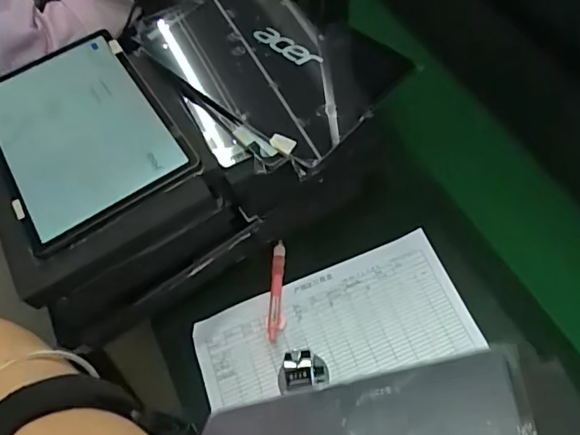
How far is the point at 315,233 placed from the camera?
0.65 m

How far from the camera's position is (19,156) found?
568mm

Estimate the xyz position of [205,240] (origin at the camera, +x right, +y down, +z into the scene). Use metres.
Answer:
(-0.087, 0.024, 0.556)

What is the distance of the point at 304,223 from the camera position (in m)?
0.63

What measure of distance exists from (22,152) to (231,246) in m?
0.24

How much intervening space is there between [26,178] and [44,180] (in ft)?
0.06

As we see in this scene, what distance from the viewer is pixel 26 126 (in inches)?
23.14

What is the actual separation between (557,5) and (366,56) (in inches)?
38.95

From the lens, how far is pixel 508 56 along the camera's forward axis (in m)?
1.31

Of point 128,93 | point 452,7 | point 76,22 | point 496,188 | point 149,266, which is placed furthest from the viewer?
point 452,7

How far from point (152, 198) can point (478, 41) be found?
1046mm

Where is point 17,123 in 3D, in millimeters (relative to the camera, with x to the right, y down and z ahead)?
(-299, -105, 597)

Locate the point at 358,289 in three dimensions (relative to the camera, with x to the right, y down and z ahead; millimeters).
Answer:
(82, 86, 605)

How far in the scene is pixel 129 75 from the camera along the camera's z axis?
0.60 meters

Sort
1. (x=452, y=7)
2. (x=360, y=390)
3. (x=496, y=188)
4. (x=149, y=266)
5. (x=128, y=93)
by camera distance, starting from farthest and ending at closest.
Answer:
1. (x=452, y=7)
2. (x=496, y=188)
3. (x=128, y=93)
4. (x=149, y=266)
5. (x=360, y=390)

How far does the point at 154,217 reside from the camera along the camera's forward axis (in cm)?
51.1

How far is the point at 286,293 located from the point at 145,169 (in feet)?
0.70

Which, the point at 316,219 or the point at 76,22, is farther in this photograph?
the point at 76,22

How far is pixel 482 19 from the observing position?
3.921 feet

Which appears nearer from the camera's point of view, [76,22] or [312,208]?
[312,208]

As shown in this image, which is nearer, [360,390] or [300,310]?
[360,390]

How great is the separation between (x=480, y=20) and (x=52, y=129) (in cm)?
102.5

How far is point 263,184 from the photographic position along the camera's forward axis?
576 millimetres
